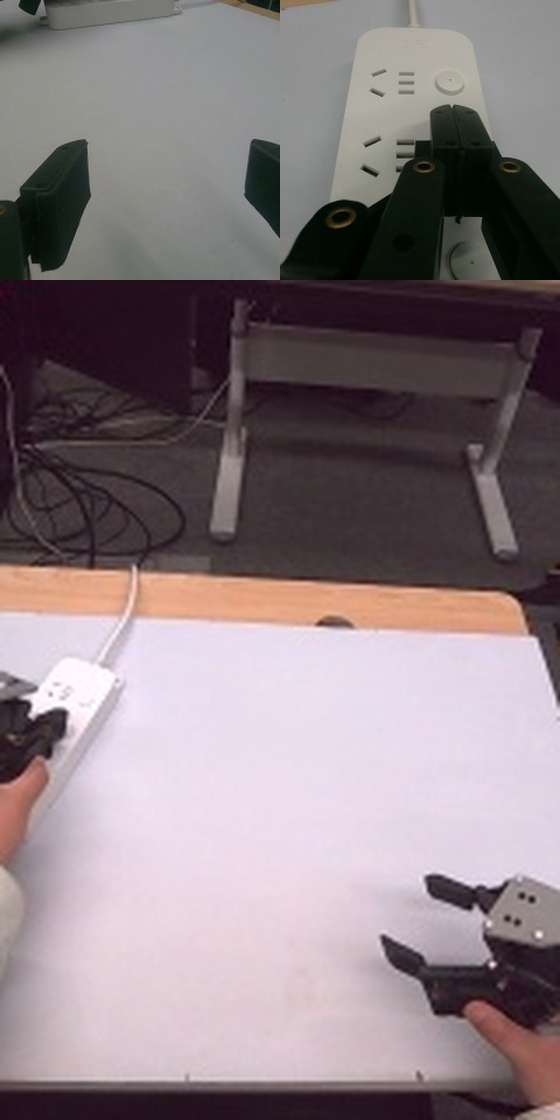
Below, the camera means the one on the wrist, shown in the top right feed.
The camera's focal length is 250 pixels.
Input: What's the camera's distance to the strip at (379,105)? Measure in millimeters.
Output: 120 mm
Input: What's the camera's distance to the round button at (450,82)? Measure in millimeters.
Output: 128 mm
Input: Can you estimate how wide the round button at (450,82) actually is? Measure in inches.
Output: 0.5 in
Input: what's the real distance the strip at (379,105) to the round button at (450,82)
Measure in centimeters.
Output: 3.7 cm
